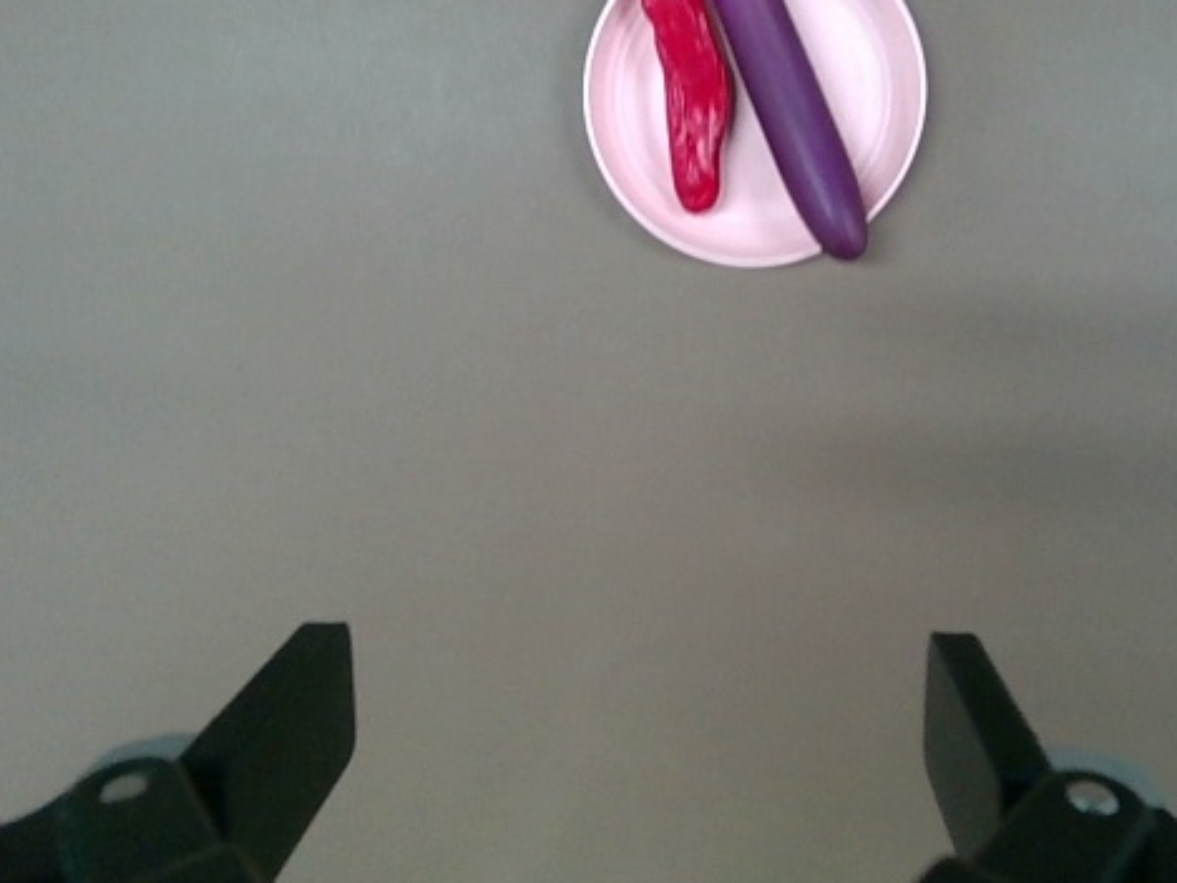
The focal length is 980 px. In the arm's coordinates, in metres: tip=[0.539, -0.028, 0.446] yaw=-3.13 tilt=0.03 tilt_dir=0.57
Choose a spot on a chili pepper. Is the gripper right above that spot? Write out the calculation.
Chili pepper: at (697, 76)
Where the gripper would land: (706, 343)
Error right in the image ~ 0.001 m
Error up in the image ~ 0.158 m
Image right, in the arm's axes = (cos(yaw), sin(yaw)) = (cos(-3.13), sin(-3.13)) = (-1.000, -0.012)
Image up, in the arm's axes = (-sin(yaw), cos(yaw)) = (0.012, -1.000)
Move = error right * image right + error up * image up = 0.001 * (-1.000, -0.012) + 0.158 * (0.012, -1.000) = (0.001, -0.158) m
Goal = tip + move = (0.539, -0.028) + (0.001, -0.158) = (0.540, -0.186) m
Distance to move = sqrt(0.001**2 + (-0.158)**2) = 0.158 m
Lined up (within 0.02 m)? 0.158 >= 0.02, so no
